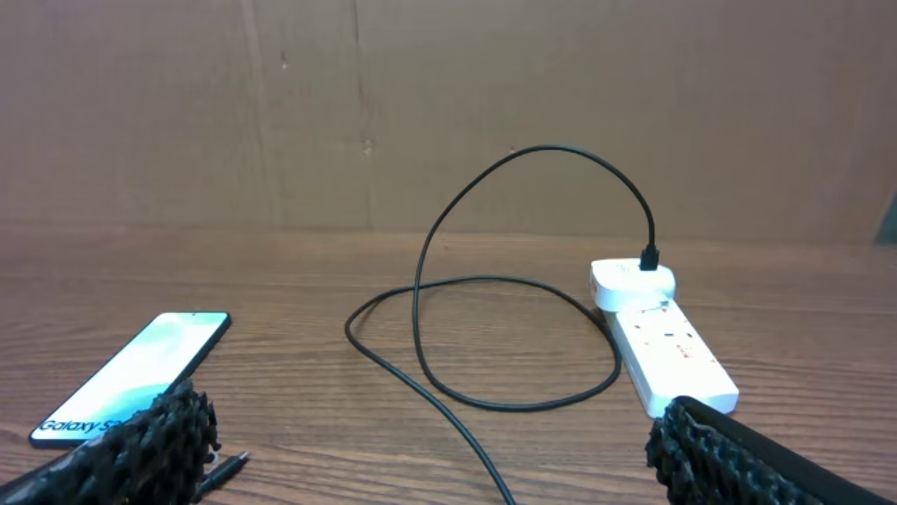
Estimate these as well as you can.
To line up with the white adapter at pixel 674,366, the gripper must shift right.
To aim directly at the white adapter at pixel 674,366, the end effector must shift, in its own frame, down.
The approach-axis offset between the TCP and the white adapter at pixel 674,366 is 7.9 in.
